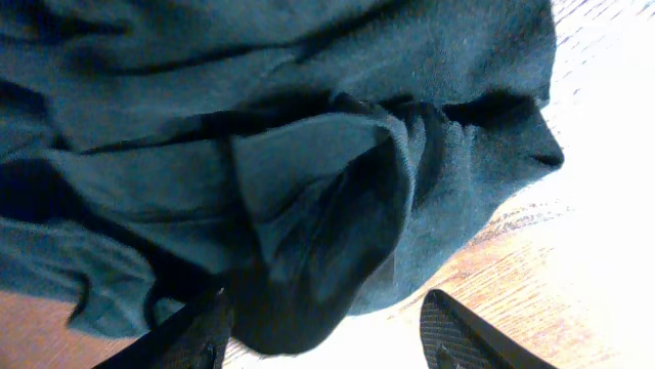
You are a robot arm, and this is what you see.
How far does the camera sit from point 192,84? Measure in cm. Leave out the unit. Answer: 7.9
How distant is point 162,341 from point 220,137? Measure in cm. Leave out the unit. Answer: 5.0
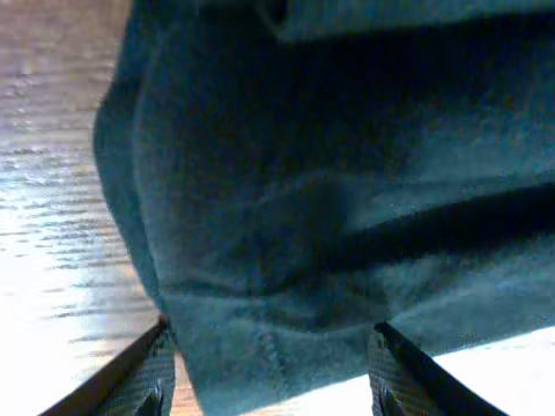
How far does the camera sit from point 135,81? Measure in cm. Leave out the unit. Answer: 6.3
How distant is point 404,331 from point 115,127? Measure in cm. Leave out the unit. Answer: 8.0
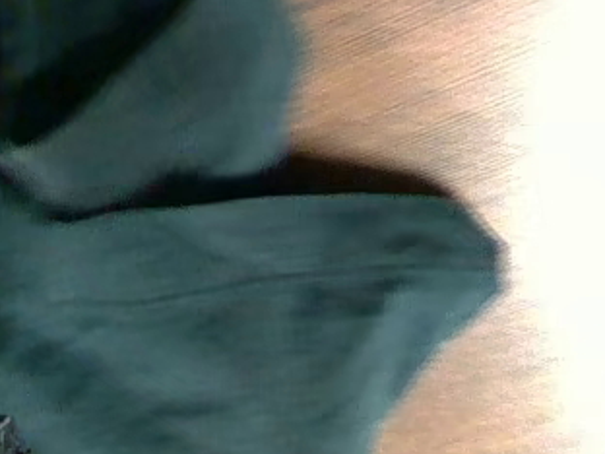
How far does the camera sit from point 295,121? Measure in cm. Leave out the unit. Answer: 18.1
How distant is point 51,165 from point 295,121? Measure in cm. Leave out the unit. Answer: 7.0
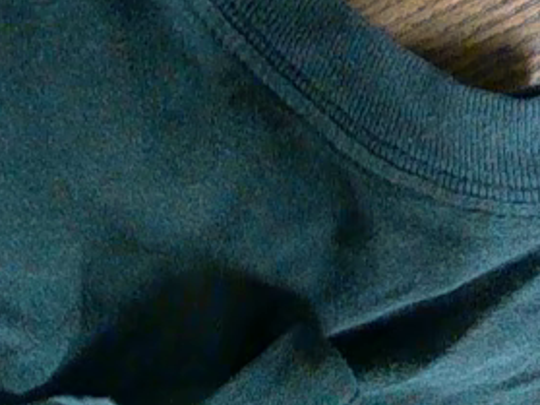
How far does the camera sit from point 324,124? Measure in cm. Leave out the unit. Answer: 13.1
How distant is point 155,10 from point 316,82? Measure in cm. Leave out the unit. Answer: 3.6
